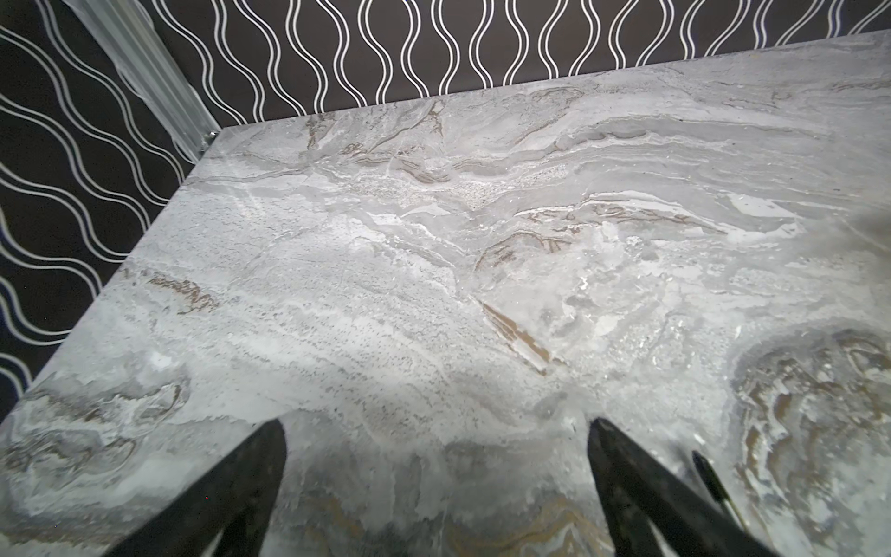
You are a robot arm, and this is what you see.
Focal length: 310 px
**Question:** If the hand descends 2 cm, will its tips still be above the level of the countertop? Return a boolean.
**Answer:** true

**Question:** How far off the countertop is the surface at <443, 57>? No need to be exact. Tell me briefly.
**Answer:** Relative to the countertop, the height of the surface at <443, 57> is 2 cm.

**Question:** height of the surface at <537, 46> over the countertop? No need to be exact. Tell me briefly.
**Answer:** Measured up from the countertop, the surface at <537, 46> is at 2 cm.

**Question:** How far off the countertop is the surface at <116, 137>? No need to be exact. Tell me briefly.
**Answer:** The surface at <116, 137> is 3 cm above the countertop.

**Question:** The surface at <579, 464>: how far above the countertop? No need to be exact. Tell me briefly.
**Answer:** The surface at <579, 464> is 0 cm above the countertop.

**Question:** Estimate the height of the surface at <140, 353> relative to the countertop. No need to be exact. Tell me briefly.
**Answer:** The surface at <140, 353> is 0 cm above the countertop.

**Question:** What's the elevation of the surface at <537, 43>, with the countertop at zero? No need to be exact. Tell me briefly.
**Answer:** Relative to the countertop, the height of the surface at <537, 43> is 2 cm.

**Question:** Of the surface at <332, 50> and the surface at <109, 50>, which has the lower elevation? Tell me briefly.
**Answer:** The one that's lower is the surface at <332, 50>.

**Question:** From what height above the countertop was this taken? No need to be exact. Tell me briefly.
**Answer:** The camera is 15 cm above the countertop.

